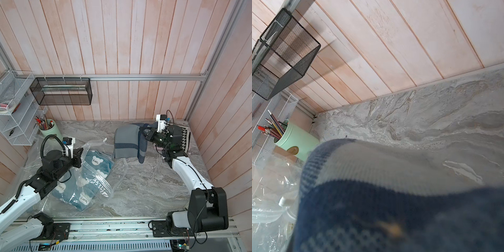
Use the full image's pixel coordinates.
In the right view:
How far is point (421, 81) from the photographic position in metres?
0.558

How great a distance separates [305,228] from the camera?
7.0 cm

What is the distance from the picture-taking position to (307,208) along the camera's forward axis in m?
0.077

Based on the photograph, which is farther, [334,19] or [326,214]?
[334,19]

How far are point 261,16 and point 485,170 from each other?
648mm

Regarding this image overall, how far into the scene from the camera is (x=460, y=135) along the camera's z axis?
15.79 inches

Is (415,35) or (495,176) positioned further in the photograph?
(415,35)

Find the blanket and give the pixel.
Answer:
(431,204)

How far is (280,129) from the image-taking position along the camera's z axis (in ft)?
1.958

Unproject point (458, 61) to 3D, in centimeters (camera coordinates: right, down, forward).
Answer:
(17.1, -13.8, 47.8)

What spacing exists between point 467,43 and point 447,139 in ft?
0.627

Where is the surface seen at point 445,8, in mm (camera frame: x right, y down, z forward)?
(120, -211, 389)

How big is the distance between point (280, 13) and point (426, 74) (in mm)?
410

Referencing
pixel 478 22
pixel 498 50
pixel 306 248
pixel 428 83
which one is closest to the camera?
pixel 306 248

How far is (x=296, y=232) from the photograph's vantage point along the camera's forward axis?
0.070 meters

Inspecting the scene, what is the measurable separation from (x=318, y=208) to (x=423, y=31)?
444 millimetres

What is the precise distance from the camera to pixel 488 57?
17.92 inches

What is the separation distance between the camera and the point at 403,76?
0.562 metres
